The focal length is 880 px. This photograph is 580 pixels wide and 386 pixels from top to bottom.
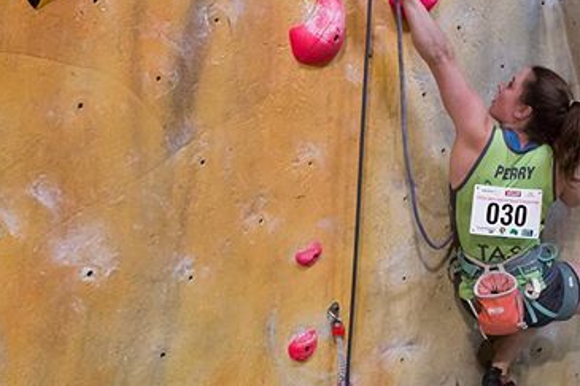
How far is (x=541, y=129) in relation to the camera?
6.46 ft

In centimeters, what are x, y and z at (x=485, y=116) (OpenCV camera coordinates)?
(44, -17, 193)

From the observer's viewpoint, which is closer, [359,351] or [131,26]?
[131,26]

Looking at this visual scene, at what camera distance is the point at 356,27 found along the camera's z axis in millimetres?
1910

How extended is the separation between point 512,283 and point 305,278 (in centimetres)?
51

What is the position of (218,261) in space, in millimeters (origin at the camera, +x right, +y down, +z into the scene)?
(-148, 142, 1841)

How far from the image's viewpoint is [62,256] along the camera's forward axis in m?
1.65

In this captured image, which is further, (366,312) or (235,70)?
(366,312)

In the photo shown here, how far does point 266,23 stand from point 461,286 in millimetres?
845

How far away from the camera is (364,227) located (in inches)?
80.4

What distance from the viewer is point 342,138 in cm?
195

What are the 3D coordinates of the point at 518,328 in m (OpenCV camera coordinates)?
(0.56, 0.33, 2.11)

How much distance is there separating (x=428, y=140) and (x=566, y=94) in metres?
0.35

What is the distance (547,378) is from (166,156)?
4.49 ft

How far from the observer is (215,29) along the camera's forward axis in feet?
5.65

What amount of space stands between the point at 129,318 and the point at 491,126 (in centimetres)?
89

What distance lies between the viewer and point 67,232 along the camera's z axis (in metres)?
1.65

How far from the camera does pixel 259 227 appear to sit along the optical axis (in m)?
1.88

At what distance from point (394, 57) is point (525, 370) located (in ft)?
3.31

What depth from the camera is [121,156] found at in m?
1.67

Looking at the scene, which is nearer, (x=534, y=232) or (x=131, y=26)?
(x=131, y=26)
